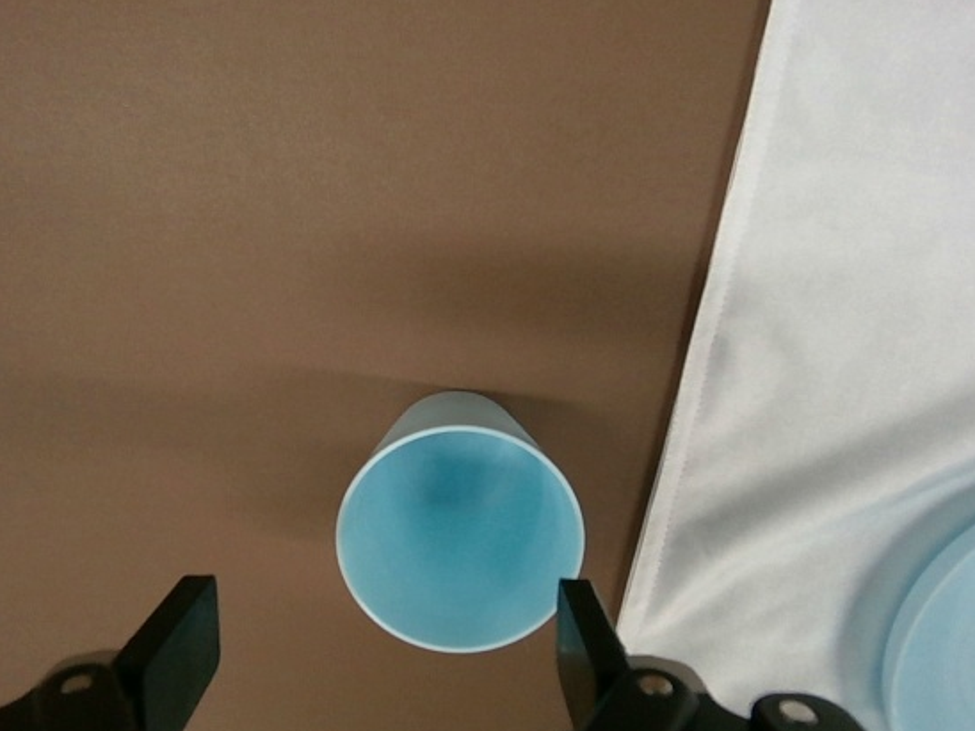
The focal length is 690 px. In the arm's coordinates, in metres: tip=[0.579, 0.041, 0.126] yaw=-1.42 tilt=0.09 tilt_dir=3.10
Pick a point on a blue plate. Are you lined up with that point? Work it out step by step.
Blue plate: at (940, 648)
Spot straight below the gripper: (410, 458)
Offset right in the picture ≈ 0.236 m
Offset up in the picture ≈ -0.095 m
Picture right, in the arm's axes = (cos(yaw), sin(yaw)) = (cos(-1.42), sin(-1.42)) = (0.150, -0.989)
Picture up, in the arm's axes = (-sin(yaw), cos(yaw)) = (0.989, 0.150)
Move = offset right × picture right + offset up × picture up = 0.236 × (0.150, -0.989) + (-0.095) × (0.989, 0.150) = (-0.059, -0.248) m
Goal = tip + move = (0.579, 0.041) + (-0.059, -0.248) = (0.520, -0.207) m
Length of the move = √((-0.059)² + (-0.248)²) = 0.255 m
Lined up (within 0.02 m)? 0.255 ≥ 0.02, so no
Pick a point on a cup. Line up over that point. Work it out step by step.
Cup: at (461, 532)
Spot straight below the gripper: (410, 458)
Offset right in the picture ≈ 0.021 m
Offset up in the picture ≈ -0.028 m
Picture right, in the arm's axes = (cos(yaw), sin(yaw)) = (cos(-1.42), sin(-1.42)) = (0.150, -0.989)
Picture up, in the arm's axes = (-sin(yaw), cos(yaw)) = (0.989, 0.150)
Move = offset right × picture right + offset up × picture up = 0.021 × (0.150, -0.989) + (-0.028) × (0.989, 0.150) = (-0.025, -0.025) m
Goal = tip + move = (0.579, 0.041) + (-0.025, -0.025) = (0.554, 0.016) m
Length of the move = √((-0.025)² + (-0.025)²) = 0.035 m
Already lined up (within 0.02 m)? 0.035 ≥ 0.02, so no
